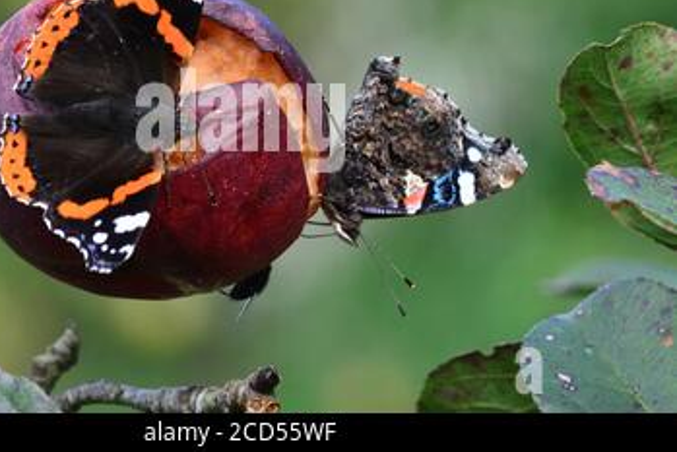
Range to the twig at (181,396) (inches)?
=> It's roughly 15.0 in from the lens.
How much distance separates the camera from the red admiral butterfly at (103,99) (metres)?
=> Approximately 0.366 m.
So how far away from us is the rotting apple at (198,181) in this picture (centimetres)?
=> Close to 36.2 cm.
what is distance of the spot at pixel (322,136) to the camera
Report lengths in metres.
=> The depth is 0.383 m.
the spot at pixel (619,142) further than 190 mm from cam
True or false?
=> true
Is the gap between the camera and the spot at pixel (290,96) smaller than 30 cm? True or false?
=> false
